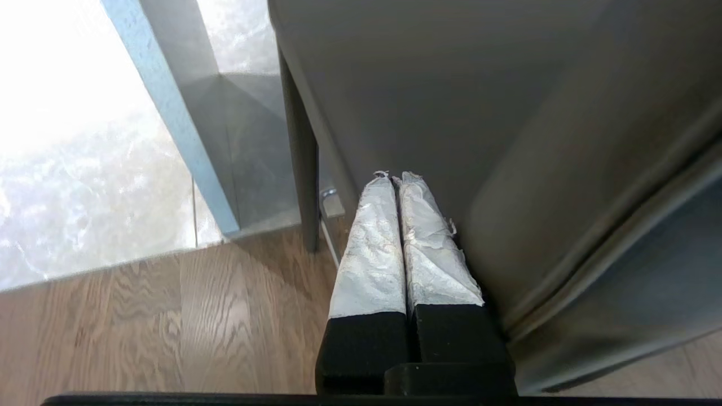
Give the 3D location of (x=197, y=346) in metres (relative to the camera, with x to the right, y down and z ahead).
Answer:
(-0.326, 0.274, 0.715)

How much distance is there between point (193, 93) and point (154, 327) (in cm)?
46.8

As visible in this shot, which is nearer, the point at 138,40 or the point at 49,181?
the point at 138,40

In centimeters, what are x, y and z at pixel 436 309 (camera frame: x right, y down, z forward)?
(1.7, 2.3, 8.3)

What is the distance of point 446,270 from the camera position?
92mm

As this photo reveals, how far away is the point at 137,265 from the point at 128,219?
0.132m

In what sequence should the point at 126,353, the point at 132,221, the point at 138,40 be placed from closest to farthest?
the point at 138,40 < the point at 126,353 < the point at 132,221

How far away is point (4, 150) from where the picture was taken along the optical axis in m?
0.940

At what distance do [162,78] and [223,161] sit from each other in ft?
1.081

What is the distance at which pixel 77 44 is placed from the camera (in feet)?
3.948

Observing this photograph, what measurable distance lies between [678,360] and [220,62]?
1.441 metres

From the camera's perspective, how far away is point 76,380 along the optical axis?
66.6 centimetres

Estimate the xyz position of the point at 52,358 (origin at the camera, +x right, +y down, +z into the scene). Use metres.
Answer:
(-0.589, 0.287, 0.683)

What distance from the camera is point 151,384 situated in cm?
67.4

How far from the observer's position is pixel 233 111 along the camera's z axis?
1077 mm

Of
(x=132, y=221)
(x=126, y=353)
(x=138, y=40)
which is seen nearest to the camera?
(x=138, y=40)

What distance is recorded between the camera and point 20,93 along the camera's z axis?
41.71 inches

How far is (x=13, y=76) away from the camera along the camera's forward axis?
109.6 cm

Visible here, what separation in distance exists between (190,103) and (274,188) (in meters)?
0.376

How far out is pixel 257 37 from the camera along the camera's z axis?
1293 mm

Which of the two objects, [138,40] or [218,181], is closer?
[138,40]

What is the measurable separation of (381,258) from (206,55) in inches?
39.52
